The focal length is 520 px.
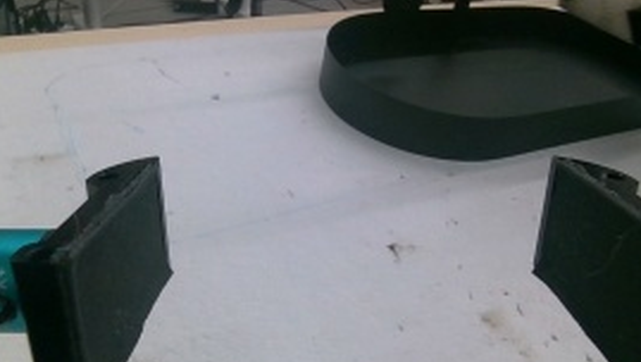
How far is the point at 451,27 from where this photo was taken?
440 millimetres

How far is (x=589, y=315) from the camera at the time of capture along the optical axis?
9.2cm

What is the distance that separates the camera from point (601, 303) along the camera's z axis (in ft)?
0.291

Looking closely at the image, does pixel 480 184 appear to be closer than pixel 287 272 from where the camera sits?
No

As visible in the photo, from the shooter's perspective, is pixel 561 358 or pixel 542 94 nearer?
pixel 561 358

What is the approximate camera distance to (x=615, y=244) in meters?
0.085

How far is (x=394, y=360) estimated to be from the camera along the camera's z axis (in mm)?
191

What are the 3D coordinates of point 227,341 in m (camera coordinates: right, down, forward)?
(-0.034, 0.059, 0.187)

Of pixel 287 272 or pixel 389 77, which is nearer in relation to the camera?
pixel 287 272

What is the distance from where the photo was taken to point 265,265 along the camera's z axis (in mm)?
219

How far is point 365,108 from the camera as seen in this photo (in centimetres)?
30.6

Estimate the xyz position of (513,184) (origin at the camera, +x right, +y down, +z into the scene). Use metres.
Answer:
(0.109, 0.002, 0.294)

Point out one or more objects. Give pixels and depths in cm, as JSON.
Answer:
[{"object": "tray", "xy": [494, 132], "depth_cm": 29.8}]

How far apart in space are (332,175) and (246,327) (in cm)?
10.7

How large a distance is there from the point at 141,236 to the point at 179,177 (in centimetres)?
17.6

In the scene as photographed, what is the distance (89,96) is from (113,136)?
48 millimetres

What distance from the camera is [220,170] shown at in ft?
0.877

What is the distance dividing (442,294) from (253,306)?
0.262ft
